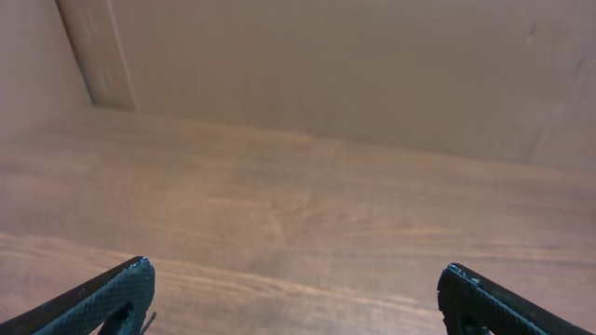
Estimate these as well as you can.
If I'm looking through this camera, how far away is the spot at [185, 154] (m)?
0.508m from the camera.
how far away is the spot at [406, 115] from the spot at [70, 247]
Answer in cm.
Roughly 54.6cm in a straight line.
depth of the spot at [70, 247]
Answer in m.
The depth is 0.313m.
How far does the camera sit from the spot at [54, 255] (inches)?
About 11.9in from the camera.
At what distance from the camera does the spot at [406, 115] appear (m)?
The spot at [406, 115] sits about 0.573m away.
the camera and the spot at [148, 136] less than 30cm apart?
No
